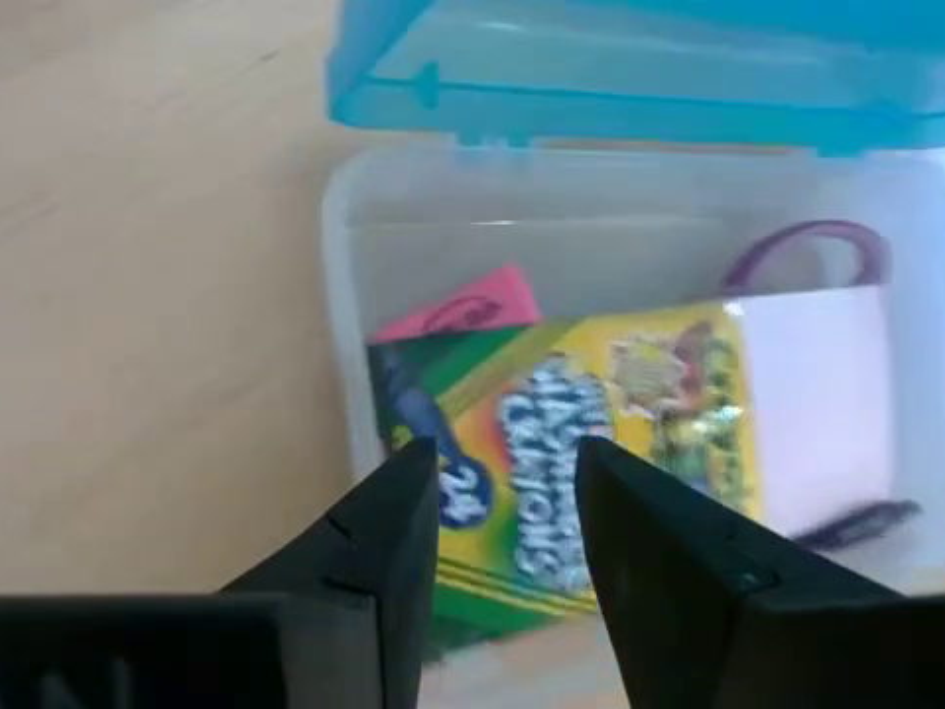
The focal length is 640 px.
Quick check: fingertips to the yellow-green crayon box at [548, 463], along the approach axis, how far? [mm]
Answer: 42 mm ahead.
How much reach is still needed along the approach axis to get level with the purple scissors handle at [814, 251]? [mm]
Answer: Approximately 138 mm.
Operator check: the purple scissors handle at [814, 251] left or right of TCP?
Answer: That's right.
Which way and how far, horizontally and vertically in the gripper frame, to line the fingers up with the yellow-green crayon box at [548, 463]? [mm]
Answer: It's 15 mm to the right and 22 mm down.
